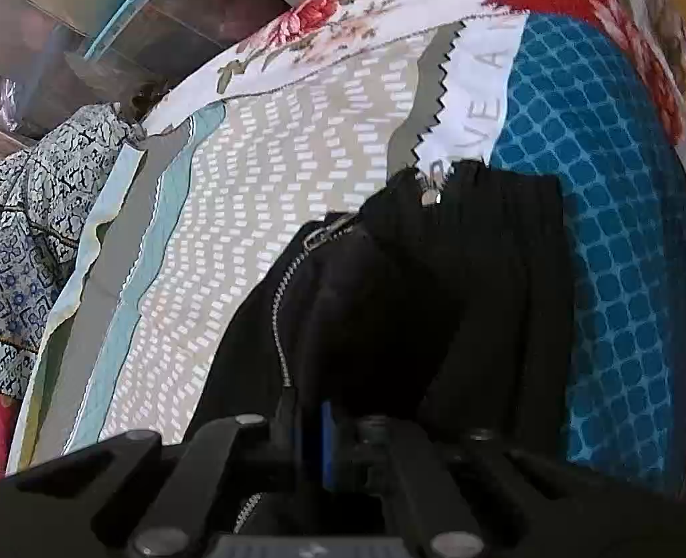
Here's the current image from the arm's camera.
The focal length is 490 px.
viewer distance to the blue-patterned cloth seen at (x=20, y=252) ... 66.4 cm
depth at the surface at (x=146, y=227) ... 50.5 cm
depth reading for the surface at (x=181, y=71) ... 71.1 cm
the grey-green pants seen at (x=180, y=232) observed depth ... Not found
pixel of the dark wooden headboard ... Not in frame
